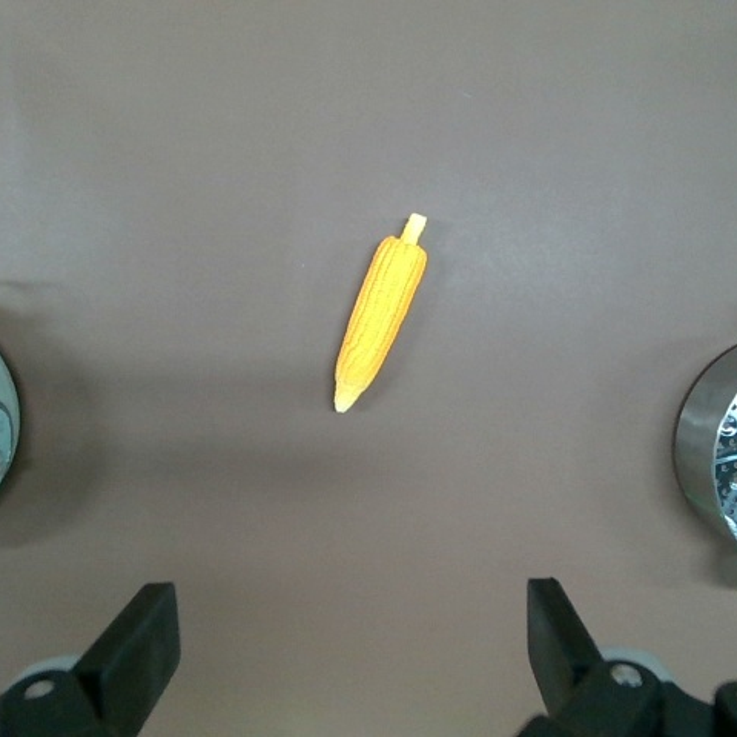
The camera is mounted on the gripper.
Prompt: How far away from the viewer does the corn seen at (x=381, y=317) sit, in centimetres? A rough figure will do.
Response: About 58 centimetres

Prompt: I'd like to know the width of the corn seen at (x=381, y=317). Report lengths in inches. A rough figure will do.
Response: About 2 inches

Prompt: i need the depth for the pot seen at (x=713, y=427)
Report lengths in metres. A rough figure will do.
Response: About 0.57 metres

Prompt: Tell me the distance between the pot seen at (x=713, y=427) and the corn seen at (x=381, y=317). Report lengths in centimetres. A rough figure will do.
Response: About 34 centimetres

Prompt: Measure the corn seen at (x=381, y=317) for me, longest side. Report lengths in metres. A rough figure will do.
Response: About 0.21 metres

